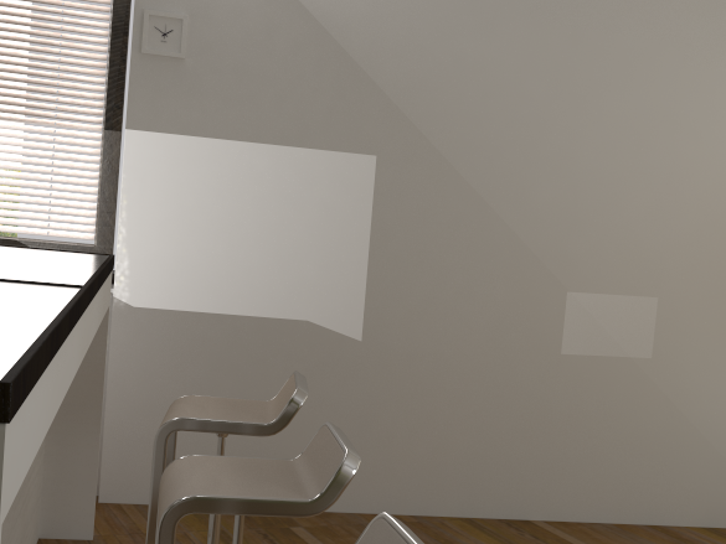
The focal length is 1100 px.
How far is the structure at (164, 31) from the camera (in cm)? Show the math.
Edges: (165, 14), (165, 56)
Physical size ≈ 17.9 cm
Apparent size = 56 - 14 = 42 px
Distance = focal length · physical size / apparent size = 1100 · 17.9 / 42 = 468.8 cm
